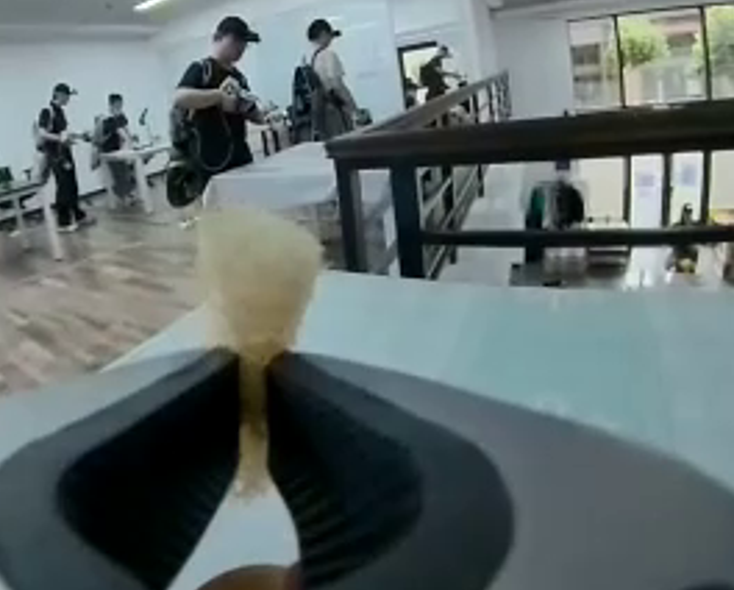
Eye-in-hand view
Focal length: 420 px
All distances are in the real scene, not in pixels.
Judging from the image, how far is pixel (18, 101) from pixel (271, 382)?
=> I get 5.577 m.
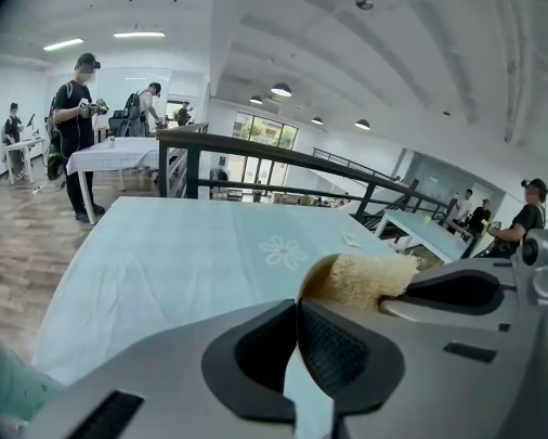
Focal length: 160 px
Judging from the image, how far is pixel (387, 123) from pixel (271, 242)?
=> I get 6.533 m.
